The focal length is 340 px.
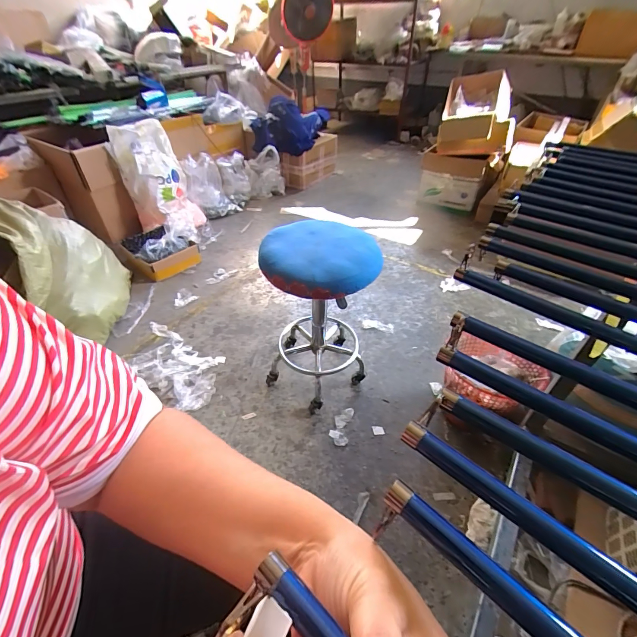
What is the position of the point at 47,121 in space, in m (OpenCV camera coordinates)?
(-1.531, -1.116, 1.921)

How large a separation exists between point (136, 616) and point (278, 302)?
1.36 metres

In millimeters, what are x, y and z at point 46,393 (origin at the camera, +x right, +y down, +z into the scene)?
(-168, 47, 211)

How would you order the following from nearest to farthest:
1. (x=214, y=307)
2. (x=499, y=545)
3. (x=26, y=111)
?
(x=499, y=545) < (x=214, y=307) < (x=26, y=111)

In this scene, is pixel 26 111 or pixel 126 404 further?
pixel 26 111

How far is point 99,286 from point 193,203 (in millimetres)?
1080

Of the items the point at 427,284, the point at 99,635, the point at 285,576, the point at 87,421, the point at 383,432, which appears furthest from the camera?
the point at 427,284

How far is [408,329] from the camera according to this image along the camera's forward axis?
4.979 ft

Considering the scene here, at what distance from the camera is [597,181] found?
55.7cm

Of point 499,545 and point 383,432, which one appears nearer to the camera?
point 499,545

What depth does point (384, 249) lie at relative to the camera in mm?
2064

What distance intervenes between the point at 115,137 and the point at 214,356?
53.59 inches

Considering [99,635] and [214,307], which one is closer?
[99,635]

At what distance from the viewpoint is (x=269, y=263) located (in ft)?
2.95

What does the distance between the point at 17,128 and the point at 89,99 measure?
1.530ft

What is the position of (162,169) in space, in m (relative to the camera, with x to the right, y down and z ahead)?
(-0.899, -0.854, 1.953)

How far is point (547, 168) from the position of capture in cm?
58.6

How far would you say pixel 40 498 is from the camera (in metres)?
0.20

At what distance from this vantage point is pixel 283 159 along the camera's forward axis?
8.373ft

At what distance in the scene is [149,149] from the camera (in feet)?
6.31

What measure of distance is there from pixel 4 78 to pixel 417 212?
2.52 metres

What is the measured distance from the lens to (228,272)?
6.013 ft

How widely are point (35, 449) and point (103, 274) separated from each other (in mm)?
1475
